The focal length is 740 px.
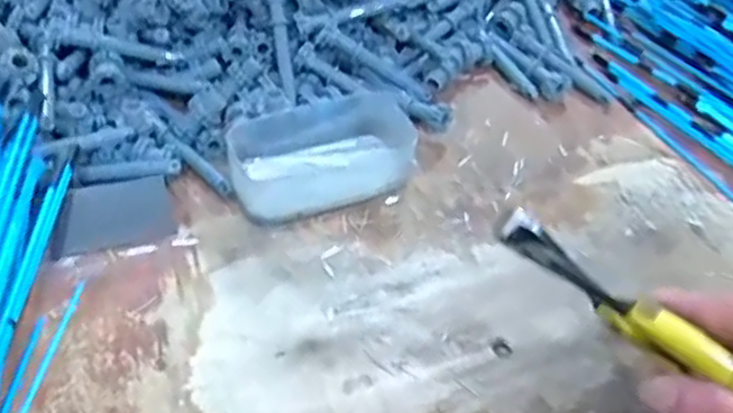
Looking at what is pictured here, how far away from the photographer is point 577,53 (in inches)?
24.95

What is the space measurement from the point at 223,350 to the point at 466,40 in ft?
1.090

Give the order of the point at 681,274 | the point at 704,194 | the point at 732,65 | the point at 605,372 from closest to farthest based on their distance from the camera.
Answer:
the point at 605,372 < the point at 681,274 < the point at 704,194 < the point at 732,65

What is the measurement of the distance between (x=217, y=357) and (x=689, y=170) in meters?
0.355

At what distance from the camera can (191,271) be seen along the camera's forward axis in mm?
433

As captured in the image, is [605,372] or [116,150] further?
[116,150]

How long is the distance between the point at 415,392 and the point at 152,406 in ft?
0.450

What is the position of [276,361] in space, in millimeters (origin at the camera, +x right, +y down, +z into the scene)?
(-49, 84, 397)

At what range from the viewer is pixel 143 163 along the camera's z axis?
462 millimetres

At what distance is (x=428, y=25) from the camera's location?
0.615 m

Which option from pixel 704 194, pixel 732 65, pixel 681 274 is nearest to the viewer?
pixel 681 274

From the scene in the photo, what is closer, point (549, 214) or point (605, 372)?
point (605, 372)

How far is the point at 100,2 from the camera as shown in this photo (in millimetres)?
529

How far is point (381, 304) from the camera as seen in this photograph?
0.431 metres

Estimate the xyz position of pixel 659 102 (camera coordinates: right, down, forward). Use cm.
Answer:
(22.1, -7.9, 58.5)

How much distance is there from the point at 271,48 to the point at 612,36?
297mm

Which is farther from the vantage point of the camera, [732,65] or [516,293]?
[732,65]

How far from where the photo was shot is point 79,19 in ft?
1.686

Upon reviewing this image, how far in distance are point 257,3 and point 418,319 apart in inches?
11.01

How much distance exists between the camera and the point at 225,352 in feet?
1.294

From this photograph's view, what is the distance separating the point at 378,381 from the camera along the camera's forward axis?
394mm

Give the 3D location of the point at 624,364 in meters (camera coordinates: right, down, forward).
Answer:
(0.138, 0.085, 0.409)

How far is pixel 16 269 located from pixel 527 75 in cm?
40.4
